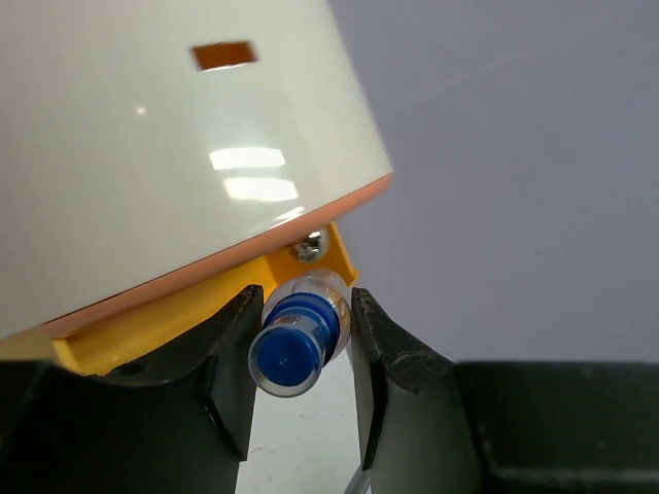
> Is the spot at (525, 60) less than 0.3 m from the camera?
No
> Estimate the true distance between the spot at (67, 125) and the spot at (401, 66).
About 0.518 m.
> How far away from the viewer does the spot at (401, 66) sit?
0.547 m from the camera.
